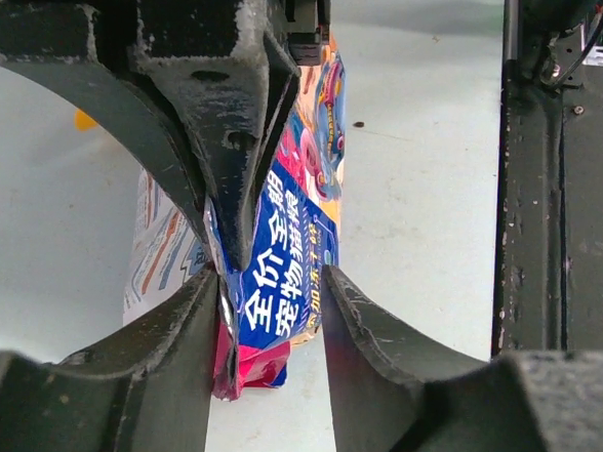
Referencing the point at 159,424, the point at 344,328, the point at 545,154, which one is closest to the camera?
the point at 159,424

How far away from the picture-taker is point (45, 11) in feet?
0.25

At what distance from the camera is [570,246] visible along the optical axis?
461 millimetres

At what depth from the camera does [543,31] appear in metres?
0.54

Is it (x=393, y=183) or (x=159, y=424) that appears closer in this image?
(x=159, y=424)

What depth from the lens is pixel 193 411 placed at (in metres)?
0.10

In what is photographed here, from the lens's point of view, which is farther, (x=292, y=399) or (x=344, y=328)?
(x=292, y=399)

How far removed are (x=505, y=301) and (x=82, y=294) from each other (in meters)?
0.42

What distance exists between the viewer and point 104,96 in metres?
0.09

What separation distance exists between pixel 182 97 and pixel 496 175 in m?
0.47

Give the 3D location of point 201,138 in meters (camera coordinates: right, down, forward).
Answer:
(-0.026, -0.023, 0.114)

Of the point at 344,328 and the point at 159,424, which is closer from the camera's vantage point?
the point at 159,424

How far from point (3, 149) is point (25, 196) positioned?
0.07 m

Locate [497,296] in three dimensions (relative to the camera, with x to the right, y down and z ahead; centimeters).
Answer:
(19.4, 7.0, 44.7)

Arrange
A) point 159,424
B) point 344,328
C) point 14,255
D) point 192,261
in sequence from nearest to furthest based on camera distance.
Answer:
point 159,424, point 344,328, point 192,261, point 14,255

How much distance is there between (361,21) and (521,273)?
0.36m

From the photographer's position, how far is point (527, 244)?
1.519 feet

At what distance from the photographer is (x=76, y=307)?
1.431 feet

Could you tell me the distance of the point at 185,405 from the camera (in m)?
0.09

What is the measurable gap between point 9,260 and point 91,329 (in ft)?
0.40

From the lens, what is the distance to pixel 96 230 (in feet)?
1.52

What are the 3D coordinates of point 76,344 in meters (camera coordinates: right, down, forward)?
(-0.223, 0.118, 0.424)

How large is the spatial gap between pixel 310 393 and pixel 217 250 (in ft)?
0.97
